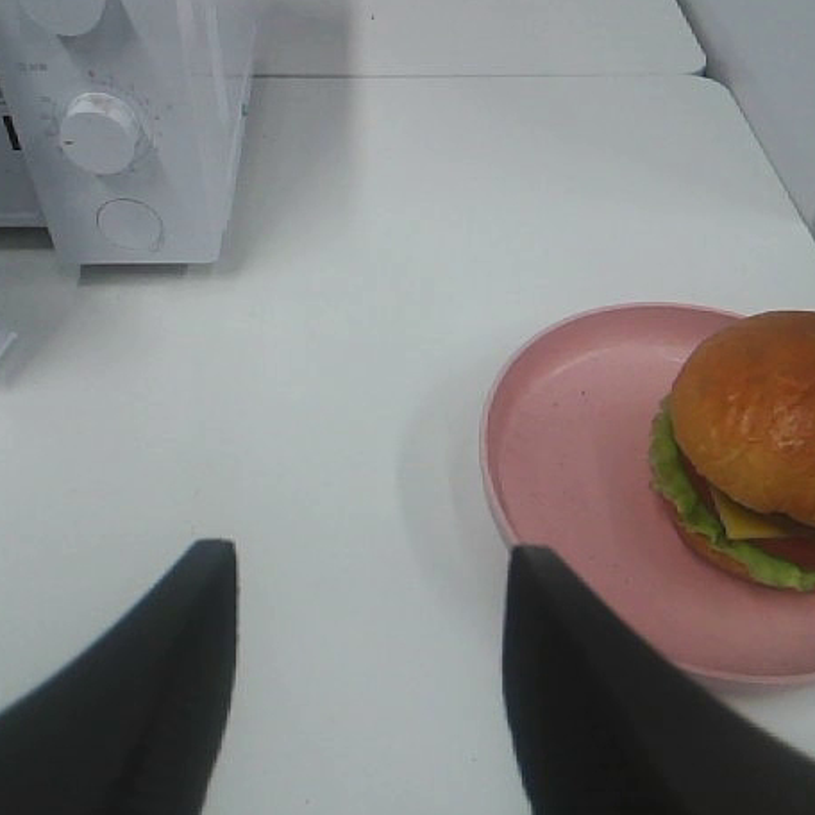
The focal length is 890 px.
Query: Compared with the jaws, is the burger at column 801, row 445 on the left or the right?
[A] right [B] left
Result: [A]
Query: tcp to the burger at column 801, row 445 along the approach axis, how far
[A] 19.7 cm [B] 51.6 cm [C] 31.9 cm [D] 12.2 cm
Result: [A]
